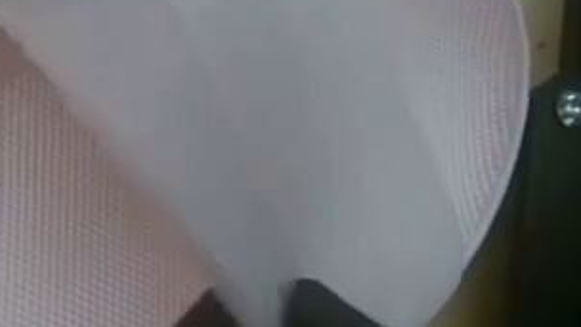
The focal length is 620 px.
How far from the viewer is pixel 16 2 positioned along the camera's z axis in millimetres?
94

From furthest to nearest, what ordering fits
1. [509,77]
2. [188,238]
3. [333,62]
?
[509,77] > [333,62] > [188,238]

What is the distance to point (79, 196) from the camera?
122 millimetres

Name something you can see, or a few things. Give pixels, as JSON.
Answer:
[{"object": "pink slide", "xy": [180, 238]}]

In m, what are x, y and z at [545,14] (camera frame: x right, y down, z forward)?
(0.073, -0.043, 0.193)

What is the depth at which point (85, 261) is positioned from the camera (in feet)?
0.394

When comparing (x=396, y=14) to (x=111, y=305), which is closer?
(x=111, y=305)

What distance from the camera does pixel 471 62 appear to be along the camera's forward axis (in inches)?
5.53

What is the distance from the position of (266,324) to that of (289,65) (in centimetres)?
5.0

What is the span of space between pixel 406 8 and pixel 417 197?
1.68 inches

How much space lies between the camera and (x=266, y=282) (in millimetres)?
98

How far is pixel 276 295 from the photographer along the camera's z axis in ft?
0.314

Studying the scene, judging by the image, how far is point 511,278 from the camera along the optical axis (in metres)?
0.146

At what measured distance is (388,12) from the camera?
139 mm

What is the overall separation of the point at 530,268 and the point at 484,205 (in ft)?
0.075

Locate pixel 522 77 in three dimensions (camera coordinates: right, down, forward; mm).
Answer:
(50, -18, 142)

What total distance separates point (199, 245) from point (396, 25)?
6.8cm

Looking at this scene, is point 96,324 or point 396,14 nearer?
point 96,324
